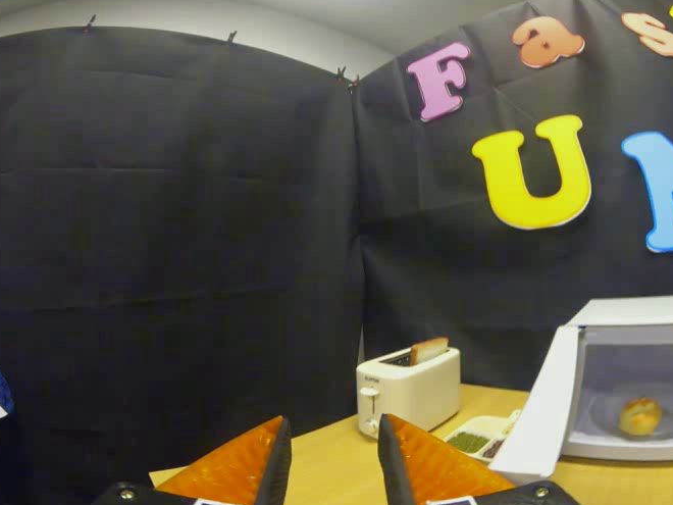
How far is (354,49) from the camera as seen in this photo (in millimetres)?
2015

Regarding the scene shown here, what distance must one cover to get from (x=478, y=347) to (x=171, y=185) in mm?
934

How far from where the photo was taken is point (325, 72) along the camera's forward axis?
3.867 feet

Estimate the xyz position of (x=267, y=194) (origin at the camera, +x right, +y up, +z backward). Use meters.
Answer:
(-0.196, 0.194, -0.935)

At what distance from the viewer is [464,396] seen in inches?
28.16

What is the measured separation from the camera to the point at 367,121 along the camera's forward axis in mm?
1181

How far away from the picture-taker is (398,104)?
1.082m

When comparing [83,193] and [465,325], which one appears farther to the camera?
[465,325]

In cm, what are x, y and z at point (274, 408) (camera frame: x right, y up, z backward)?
(-17.6, -50.1, -83.6)

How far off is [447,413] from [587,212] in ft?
1.931

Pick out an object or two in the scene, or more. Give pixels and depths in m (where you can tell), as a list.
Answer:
- food (639,415)
- white toaster (407,387): 0.485 m
- small tray (475,438): 0.493 m

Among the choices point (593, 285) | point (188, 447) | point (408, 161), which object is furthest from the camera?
point (408, 161)

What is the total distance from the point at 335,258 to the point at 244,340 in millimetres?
399

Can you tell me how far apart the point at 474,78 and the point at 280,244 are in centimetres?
84.2

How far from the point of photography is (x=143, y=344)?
2.213ft

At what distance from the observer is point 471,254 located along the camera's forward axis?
0.831m

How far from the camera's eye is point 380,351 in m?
1.038
